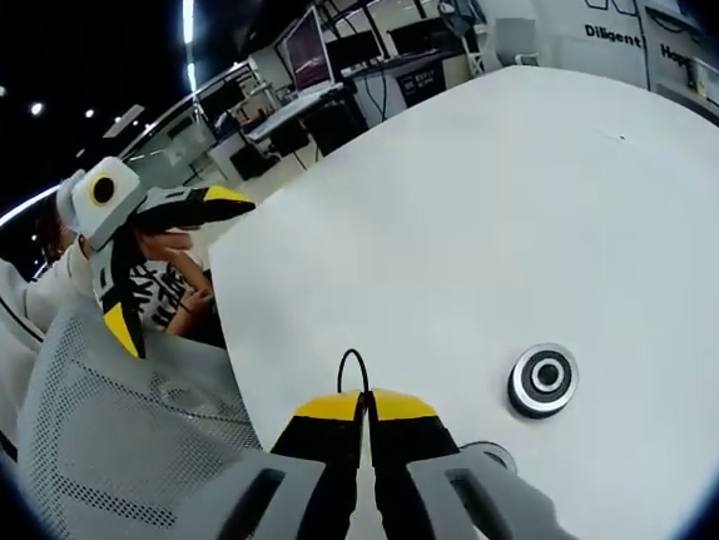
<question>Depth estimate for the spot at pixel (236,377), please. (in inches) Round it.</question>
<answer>9in.</answer>
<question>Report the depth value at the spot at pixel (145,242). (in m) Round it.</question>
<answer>0.21m.</answer>
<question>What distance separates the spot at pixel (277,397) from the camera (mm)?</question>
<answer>191mm.</answer>
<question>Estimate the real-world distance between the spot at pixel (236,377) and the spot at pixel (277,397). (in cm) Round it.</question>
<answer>8cm.</answer>
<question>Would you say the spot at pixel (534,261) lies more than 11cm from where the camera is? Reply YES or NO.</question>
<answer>YES.</answer>
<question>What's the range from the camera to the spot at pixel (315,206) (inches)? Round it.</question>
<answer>15in.</answer>
